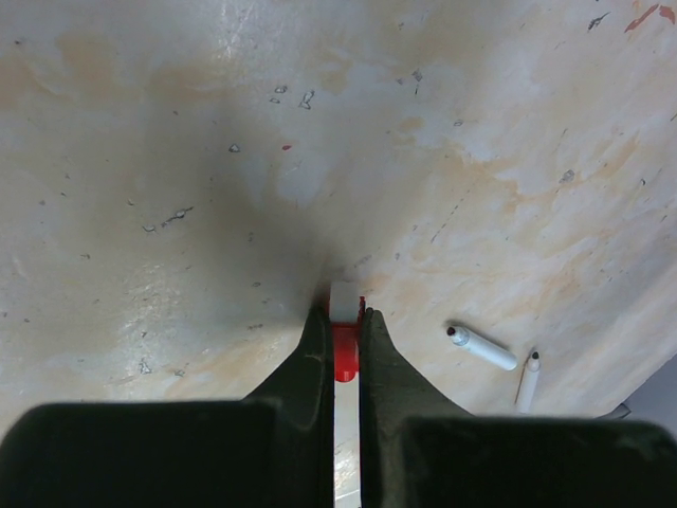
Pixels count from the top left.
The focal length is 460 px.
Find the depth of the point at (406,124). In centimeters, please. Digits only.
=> 11.6
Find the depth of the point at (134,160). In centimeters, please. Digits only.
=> 9.1
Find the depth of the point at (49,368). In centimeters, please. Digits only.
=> 11.5
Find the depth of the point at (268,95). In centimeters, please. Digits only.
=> 9.5
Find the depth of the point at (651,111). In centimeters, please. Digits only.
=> 16.4
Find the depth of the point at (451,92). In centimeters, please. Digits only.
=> 11.6
